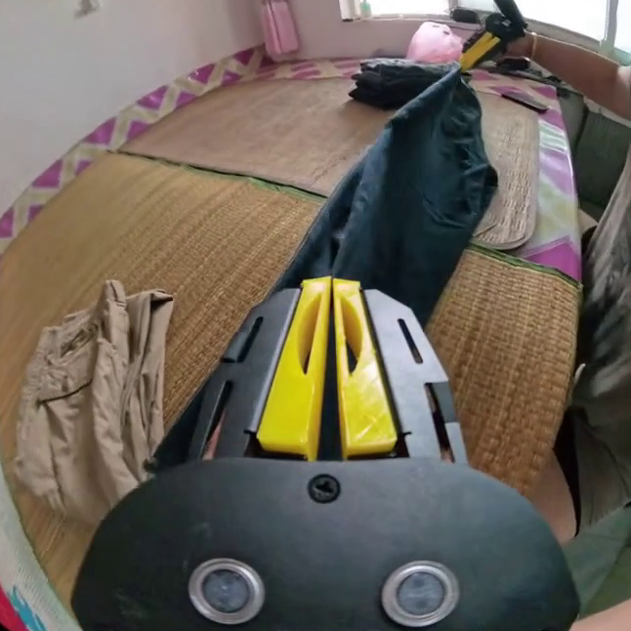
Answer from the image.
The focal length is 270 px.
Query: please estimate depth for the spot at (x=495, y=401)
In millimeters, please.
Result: ~361 mm.
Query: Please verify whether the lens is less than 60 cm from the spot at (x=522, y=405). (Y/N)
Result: Y.
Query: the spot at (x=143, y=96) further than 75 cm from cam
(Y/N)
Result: Y.
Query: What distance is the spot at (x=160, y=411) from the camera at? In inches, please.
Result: ~17.8 in.
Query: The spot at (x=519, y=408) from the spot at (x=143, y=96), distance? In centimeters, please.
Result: ~278.3 cm.
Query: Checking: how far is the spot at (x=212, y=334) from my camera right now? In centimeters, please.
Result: ~52.4 cm.
